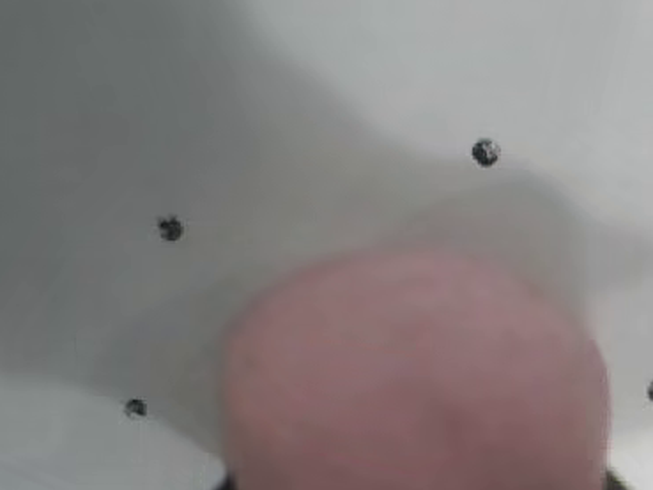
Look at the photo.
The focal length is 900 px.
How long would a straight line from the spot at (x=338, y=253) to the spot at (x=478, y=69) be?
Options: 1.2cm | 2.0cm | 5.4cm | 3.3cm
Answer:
3.3cm
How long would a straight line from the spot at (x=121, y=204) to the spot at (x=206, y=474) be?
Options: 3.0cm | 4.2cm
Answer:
4.2cm
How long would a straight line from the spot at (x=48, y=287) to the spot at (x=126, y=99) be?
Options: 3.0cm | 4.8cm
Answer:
3.0cm
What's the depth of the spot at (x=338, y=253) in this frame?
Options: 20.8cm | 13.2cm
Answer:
13.2cm
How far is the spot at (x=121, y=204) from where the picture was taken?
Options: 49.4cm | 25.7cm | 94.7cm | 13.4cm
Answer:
13.4cm
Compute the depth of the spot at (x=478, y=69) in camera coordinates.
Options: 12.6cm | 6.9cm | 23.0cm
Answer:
12.6cm
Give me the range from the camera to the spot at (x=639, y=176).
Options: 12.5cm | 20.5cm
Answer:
12.5cm
